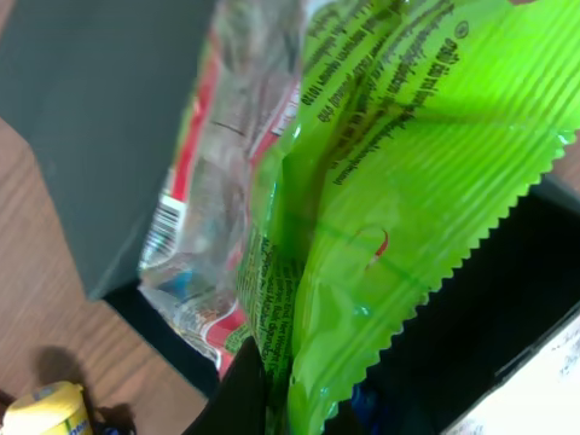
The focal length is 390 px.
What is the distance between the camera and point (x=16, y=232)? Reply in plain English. Maybe 34.2 centimetres.
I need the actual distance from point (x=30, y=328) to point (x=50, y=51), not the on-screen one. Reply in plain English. About 24.4 centimetres apart.
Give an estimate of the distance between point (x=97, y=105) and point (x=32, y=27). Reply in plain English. Approximately 11.3 centimetres.
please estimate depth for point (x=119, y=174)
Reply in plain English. 23.8 centimetres.
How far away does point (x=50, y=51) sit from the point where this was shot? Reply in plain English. I'd estimate 30.9 centimetres.
